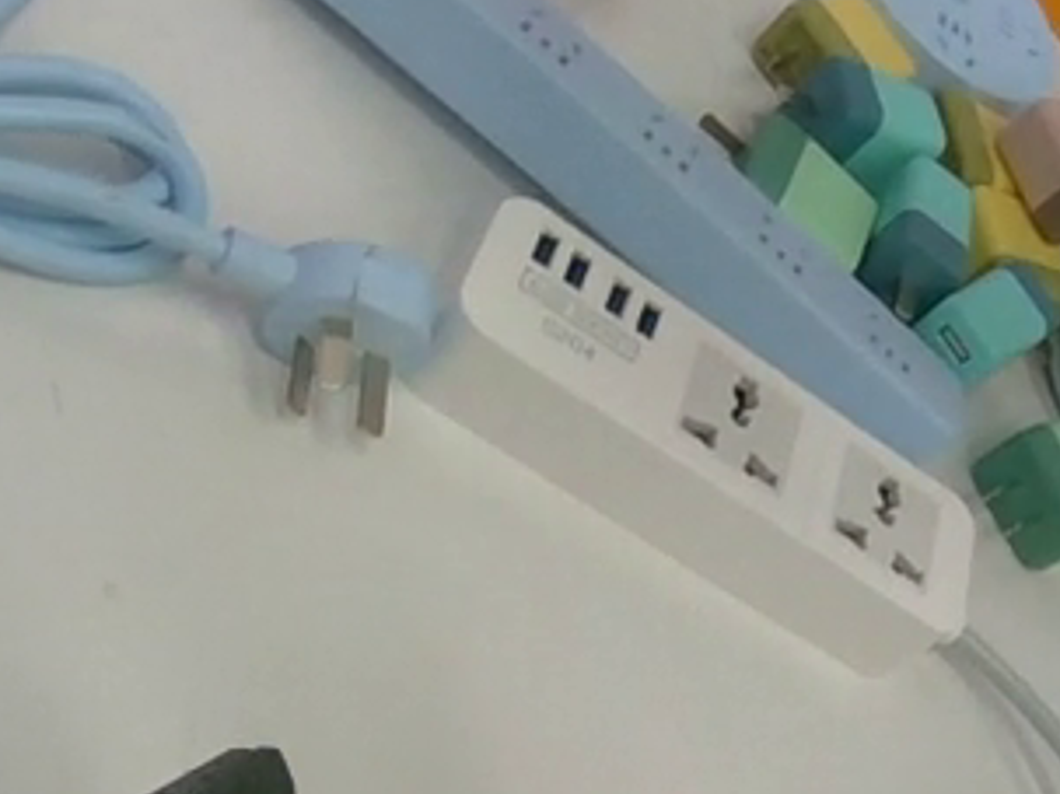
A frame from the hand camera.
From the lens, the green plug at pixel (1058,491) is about 471 mm away.
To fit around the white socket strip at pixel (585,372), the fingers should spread 56 mm.
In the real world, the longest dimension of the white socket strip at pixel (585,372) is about 157 mm.
